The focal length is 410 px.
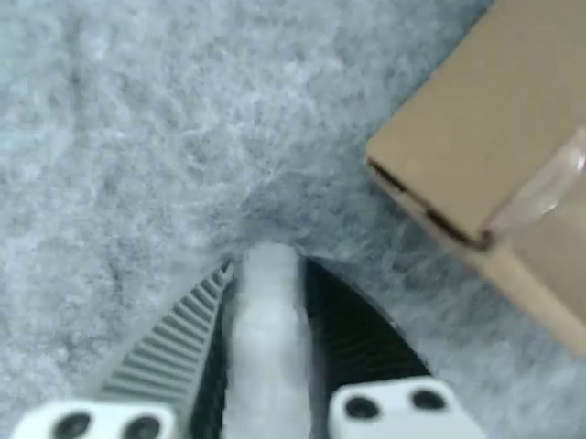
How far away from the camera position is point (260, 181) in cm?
11.6

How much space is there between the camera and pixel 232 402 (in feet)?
0.334

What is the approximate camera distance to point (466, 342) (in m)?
0.142

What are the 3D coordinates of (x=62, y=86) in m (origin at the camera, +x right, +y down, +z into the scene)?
(-0.057, -0.033, 0.103)

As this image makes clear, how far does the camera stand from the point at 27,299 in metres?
0.121

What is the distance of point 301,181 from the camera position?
11.7 cm

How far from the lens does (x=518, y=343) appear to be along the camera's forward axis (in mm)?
144

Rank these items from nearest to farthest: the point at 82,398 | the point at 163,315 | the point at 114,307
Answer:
the point at 82,398 → the point at 163,315 → the point at 114,307

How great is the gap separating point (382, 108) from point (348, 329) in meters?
0.059

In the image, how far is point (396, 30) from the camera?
0.351 ft

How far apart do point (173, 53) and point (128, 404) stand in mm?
80

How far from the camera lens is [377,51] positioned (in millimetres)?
108

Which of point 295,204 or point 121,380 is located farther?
point 295,204

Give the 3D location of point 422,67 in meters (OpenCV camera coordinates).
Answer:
(0.034, -0.041, 0.110)

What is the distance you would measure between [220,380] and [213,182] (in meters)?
0.051

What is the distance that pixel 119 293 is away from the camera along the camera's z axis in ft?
0.403

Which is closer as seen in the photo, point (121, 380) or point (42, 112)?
point (121, 380)

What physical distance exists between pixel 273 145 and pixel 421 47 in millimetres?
46

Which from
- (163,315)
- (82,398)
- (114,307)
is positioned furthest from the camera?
(114,307)

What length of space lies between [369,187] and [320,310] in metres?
0.039

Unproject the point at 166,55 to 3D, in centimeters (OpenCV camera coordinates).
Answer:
(-3.1, -4.1, 10.3)

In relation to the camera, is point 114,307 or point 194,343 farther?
point 114,307
